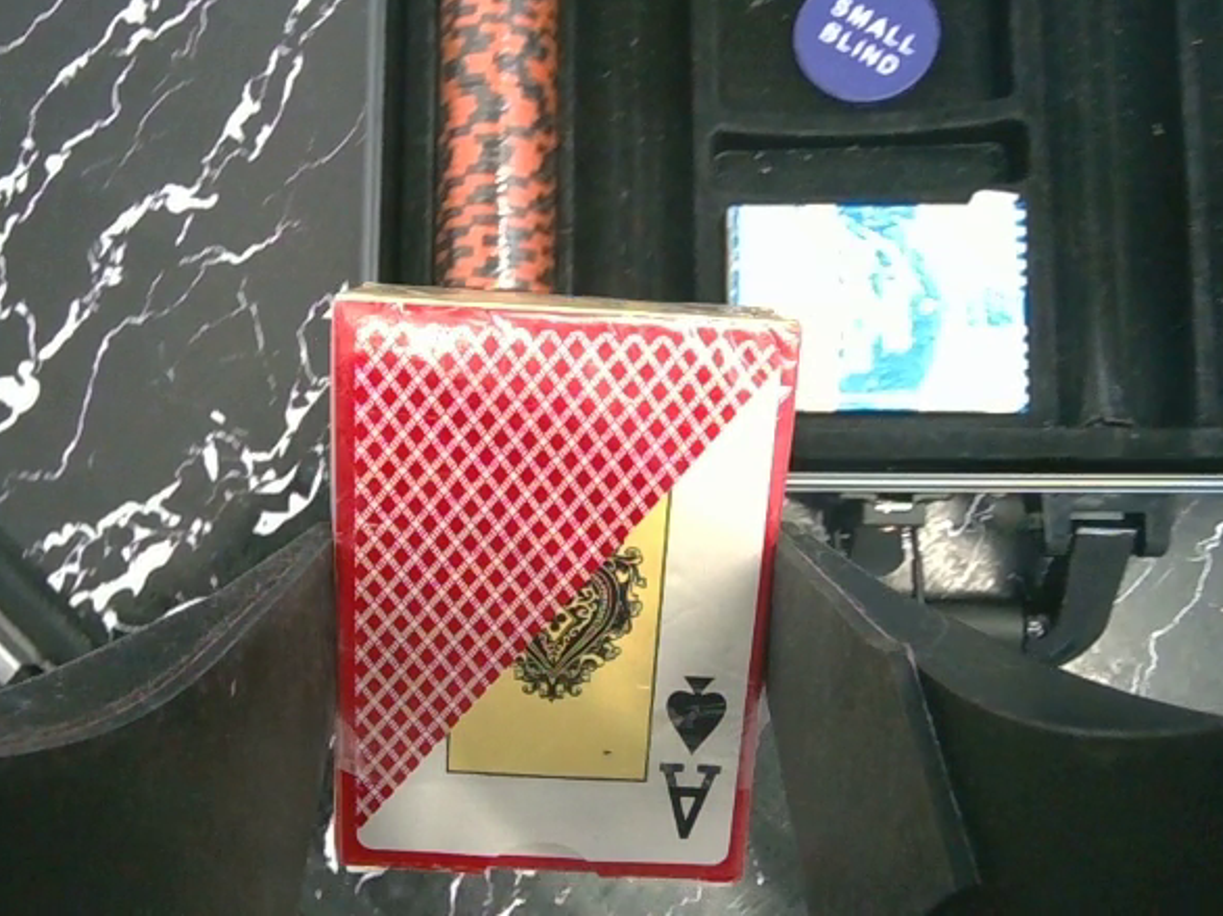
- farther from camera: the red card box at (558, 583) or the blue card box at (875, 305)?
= blue card box
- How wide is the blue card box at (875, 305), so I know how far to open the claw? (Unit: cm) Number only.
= 8.9
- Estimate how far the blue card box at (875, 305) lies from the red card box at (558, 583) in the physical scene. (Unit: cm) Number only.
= 18.7
